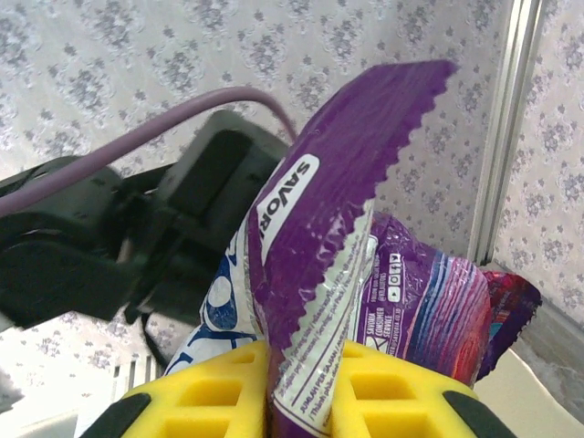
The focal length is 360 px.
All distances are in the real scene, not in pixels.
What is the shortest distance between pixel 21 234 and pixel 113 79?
36.4 cm

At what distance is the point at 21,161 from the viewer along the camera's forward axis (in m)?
0.46

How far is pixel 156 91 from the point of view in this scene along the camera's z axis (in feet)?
1.53

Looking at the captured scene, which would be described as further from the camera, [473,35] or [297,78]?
[473,35]

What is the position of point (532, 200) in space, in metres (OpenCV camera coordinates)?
(0.440, -0.035, 0.649)

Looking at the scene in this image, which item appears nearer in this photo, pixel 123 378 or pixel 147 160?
pixel 147 160

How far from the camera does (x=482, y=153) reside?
682 millimetres

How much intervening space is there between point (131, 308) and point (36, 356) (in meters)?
0.58

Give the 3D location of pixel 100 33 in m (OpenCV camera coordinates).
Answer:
(-0.228, -0.221, 0.419)

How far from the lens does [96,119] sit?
462 millimetres

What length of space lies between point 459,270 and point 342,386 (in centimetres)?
6.9

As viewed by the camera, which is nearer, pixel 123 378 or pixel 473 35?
pixel 473 35

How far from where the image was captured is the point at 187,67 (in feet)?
1.52

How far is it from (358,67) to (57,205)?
47.8cm

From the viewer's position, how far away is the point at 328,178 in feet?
0.21

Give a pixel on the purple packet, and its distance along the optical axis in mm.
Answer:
(338, 219), 61 mm

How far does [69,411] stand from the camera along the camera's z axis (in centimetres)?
61.9

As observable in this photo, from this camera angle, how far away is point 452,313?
11.1cm
